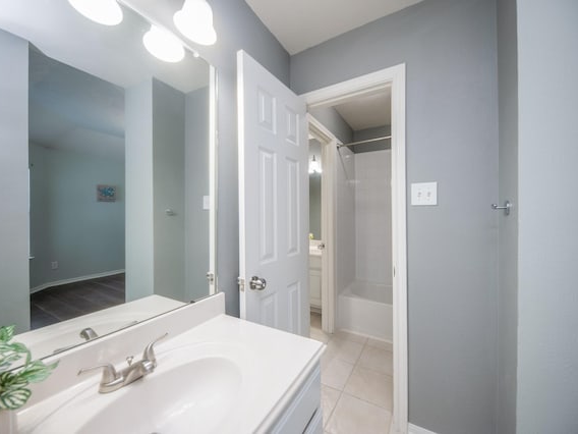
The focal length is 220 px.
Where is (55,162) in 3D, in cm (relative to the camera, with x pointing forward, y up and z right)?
(68, 15, -66)

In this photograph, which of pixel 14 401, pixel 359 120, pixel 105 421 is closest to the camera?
pixel 14 401

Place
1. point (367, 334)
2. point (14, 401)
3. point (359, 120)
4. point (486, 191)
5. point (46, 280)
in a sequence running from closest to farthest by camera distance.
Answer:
point (14, 401) < point (46, 280) < point (486, 191) < point (367, 334) < point (359, 120)

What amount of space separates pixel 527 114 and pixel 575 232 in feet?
1.37

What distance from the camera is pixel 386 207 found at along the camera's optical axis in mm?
2805

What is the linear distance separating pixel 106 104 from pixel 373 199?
2742 mm

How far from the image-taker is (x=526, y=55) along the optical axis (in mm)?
698

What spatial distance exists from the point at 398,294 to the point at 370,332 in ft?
4.02

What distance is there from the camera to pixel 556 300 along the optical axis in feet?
2.20

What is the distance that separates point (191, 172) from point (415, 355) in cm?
152

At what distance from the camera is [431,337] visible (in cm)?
116

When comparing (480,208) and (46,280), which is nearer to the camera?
(46,280)

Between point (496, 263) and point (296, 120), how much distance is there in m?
1.35

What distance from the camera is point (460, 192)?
1.09 m

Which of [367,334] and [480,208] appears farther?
[367,334]

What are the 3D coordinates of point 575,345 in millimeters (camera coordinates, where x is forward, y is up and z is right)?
(647, -413, 924)

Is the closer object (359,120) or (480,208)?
(480,208)

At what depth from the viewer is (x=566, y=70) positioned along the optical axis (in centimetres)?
66

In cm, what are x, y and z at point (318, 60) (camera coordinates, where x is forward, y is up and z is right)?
(153, 109, 21)

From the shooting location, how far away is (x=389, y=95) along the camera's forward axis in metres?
2.10

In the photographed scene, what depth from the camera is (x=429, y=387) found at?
3.83 feet

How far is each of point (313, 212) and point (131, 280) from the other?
247 cm

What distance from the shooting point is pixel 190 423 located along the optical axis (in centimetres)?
65
